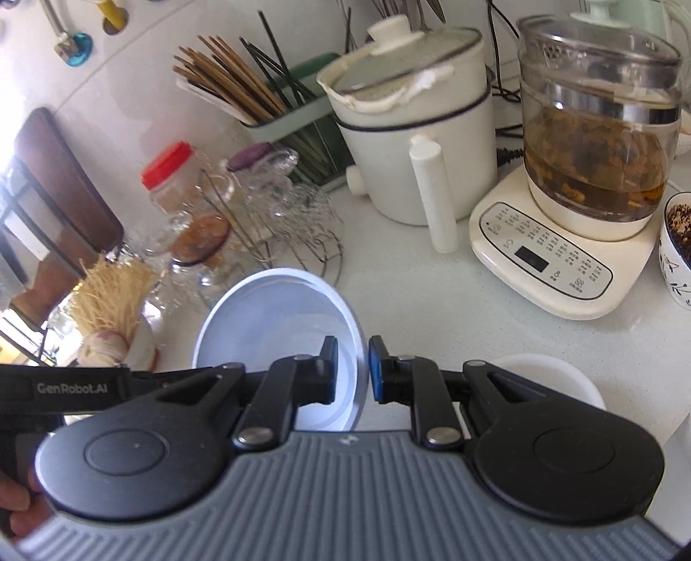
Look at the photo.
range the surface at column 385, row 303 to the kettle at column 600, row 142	241mm
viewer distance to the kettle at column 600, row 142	165mm
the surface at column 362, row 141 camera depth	289mm
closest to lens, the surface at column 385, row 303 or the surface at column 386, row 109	the surface at column 386, row 109
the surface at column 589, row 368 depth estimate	196mm
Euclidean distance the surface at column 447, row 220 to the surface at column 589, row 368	179mm
